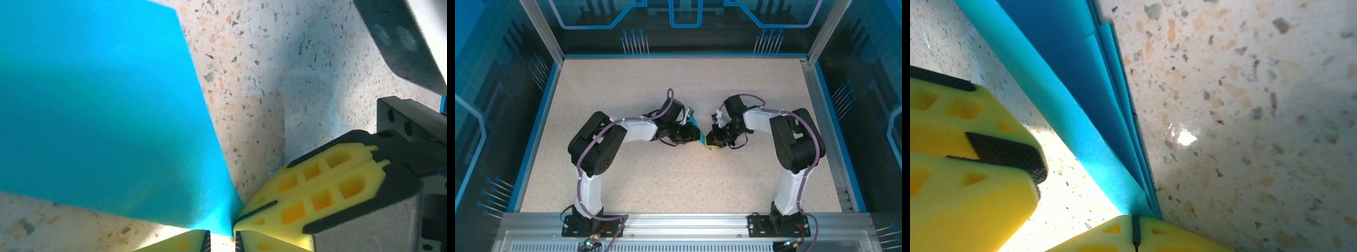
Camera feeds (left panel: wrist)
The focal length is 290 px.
How far forward is the paper seen at (x=91, y=91), measured from the fingertips along where the gripper points? Reply in plain English.
Answer:
For the fingertips to be even with the paper seen at (x=91, y=91), the arm must advance 0.5 centimeters.
Left or right of the claw is the paper seen at (x=91, y=91)? Reply in plain English.
Answer:
The paper seen at (x=91, y=91) lies to the gripper's left.
In the image, to point at the paper seen at (x=91, y=91), up or down for the end effector? Reply in plain English.
Answer:
To line up on the paper seen at (x=91, y=91), the camera view shows the gripper should go up.
